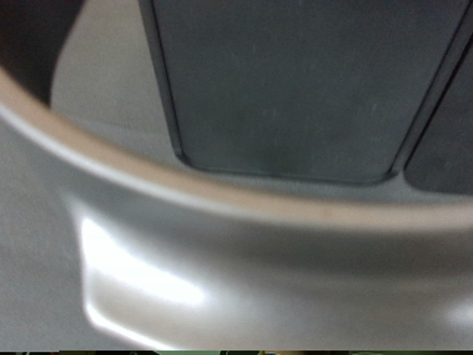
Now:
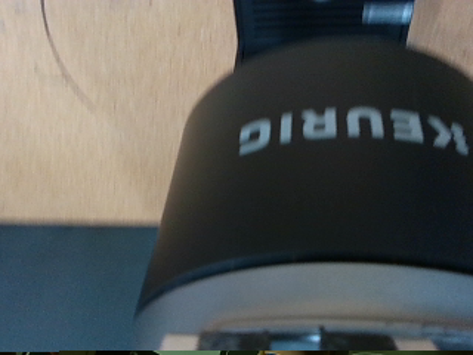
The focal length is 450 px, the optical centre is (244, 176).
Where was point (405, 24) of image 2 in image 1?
out of view
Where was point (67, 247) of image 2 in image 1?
out of view
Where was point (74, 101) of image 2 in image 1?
out of view
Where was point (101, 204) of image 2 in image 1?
out of view
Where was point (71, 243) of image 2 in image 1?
out of view
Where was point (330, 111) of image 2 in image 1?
out of view
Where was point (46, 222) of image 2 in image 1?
out of view
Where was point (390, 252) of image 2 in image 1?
out of view
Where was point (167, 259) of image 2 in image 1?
out of view
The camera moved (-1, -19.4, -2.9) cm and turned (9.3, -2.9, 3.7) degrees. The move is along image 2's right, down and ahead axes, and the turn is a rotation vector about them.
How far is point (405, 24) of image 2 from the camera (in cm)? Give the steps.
Match in image 1: out of view, so can't triangulate
Depth: about 30.6 cm
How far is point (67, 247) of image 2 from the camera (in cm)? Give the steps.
Match in image 1: out of view, so can't triangulate
Depth: about 57.5 cm
